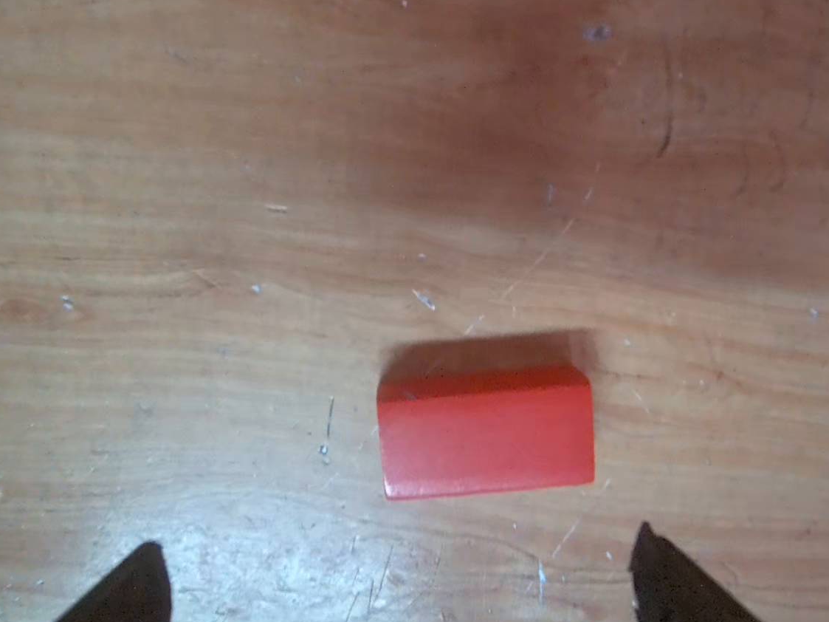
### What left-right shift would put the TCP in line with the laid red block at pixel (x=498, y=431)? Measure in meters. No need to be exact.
0.03 meters to the right

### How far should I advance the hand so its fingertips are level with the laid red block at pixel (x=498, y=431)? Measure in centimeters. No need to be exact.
about 5 centimeters

